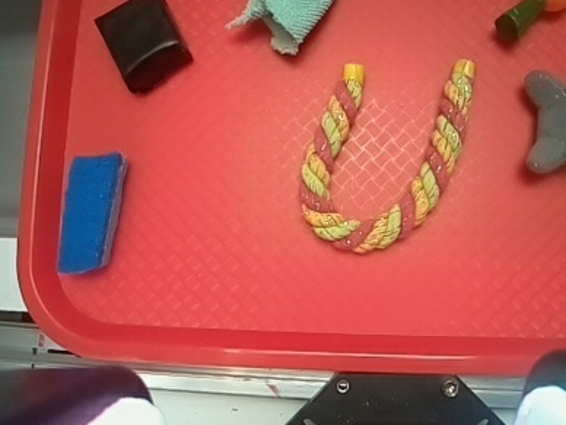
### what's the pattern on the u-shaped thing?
it has twisted strands of reddish pink and yellow-green, like a rope.

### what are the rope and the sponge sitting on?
a red plastic tray

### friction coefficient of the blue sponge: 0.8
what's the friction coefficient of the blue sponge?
it's 0.8

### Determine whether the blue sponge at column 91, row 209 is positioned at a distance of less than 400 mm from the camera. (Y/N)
Y.

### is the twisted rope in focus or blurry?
focused

